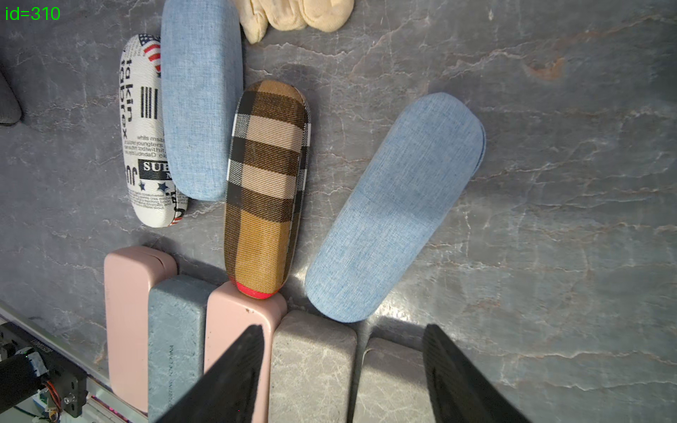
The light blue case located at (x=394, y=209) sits 6.0 inches from the camera.
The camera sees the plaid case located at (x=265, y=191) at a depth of 6.6 inches.
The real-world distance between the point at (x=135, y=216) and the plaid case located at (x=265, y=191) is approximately 8.0 inches.
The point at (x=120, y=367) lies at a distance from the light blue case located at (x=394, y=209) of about 13.1 inches.
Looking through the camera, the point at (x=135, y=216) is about 10.5 inches away.
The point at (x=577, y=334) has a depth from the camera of 6.1 inches.
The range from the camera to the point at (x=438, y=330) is 3.5 inches.
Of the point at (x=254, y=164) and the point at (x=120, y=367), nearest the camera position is the point at (x=254, y=164).
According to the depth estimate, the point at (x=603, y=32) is 5.3 inches from the camera.
